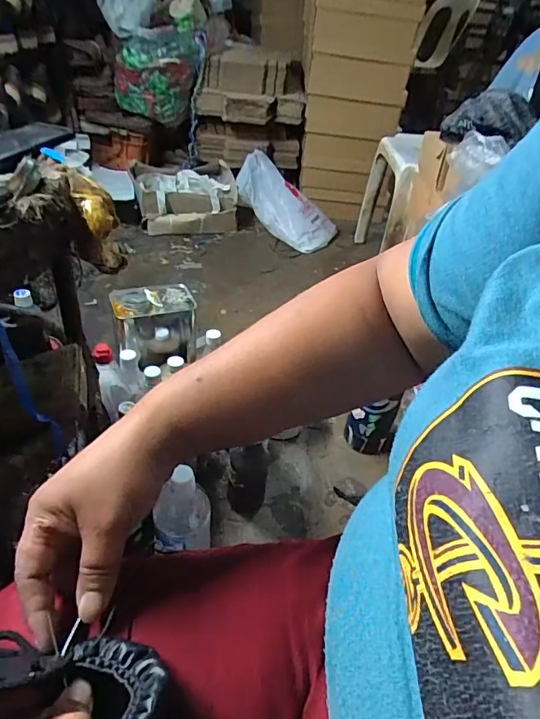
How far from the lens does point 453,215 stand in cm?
26.3

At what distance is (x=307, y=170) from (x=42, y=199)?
148.3 centimetres

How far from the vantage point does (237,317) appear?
137.8 cm

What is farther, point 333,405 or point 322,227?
point 322,227

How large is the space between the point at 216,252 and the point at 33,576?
56.13 inches

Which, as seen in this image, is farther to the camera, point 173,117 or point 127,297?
point 173,117

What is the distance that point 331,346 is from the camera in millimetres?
314

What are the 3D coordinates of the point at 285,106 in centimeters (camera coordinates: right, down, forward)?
(5.3, -89.2, 170.1)

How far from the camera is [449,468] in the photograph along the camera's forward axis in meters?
0.165

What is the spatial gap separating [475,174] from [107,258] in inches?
23.81

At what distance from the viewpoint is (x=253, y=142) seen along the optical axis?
175.1 centimetres

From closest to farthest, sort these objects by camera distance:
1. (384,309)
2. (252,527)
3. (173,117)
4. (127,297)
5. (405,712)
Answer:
1. (405,712)
2. (384,309)
3. (252,527)
4. (127,297)
5. (173,117)

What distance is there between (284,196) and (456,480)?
1.623m

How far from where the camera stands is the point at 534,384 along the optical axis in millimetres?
164

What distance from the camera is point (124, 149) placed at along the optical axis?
1.761 meters

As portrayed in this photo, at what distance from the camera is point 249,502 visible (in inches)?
34.49

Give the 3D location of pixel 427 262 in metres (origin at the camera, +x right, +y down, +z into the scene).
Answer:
(0.088, -0.055, 0.271)

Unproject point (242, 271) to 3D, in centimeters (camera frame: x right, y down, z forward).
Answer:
(-8.8, -28.6, 156.1)

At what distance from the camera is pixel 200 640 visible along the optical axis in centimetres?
28.9

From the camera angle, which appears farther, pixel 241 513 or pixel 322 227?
pixel 322 227

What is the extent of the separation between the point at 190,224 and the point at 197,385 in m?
1.456

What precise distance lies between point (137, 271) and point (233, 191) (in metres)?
0.472

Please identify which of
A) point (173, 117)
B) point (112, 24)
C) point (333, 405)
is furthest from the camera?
point (173, 117)
